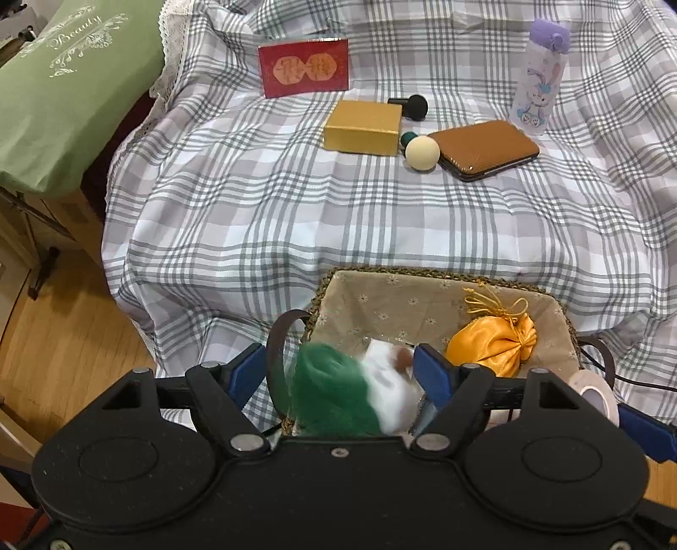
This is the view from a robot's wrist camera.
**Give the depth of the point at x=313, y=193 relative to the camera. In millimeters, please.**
approx. 313 mm

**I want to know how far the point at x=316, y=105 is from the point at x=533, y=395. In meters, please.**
approx. 0.475 m

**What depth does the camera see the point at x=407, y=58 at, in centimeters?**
approx. 44.1 cm

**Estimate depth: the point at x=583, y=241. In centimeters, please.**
approx. 26.1 cm

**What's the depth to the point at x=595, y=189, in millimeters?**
approx. 299 mm

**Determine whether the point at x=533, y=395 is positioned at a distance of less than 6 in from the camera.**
yes

